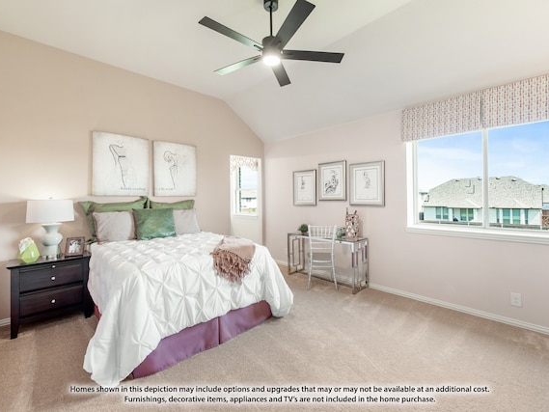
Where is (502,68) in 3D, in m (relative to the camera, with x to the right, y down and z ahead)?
(2.21, -1.33, 2.55)

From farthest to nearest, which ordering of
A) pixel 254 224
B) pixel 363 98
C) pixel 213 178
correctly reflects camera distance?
1. pixel 254 224
2. pixel 213 178
3. pixel 363 98

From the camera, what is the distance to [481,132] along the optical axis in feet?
9.67

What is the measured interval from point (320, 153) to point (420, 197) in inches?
65.6

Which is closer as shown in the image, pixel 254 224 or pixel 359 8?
pixel 359 8

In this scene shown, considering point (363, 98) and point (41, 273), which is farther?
point (363, 98)

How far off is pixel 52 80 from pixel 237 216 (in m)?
3.76

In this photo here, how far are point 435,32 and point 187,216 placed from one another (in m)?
3.50

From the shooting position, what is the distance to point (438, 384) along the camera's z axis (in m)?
1.82

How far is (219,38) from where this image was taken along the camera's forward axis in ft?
9.52

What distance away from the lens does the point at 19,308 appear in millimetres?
2540

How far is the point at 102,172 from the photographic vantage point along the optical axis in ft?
11.4

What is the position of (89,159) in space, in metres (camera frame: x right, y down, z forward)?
(-2.32, -0.58, 3.39)

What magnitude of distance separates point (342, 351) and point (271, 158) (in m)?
3.79

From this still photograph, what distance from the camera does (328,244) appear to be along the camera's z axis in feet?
14.0

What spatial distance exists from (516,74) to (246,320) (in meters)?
3.53

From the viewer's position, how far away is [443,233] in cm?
311

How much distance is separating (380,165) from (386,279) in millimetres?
1574

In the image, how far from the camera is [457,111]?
2937 millimetres

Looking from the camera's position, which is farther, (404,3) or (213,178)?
(213,178)

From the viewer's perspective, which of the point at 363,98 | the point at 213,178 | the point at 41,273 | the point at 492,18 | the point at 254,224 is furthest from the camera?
the point at 254,224

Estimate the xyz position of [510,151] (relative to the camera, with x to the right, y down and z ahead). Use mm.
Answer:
(2512, -583, 2781)

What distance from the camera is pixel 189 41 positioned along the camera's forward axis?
117 inches
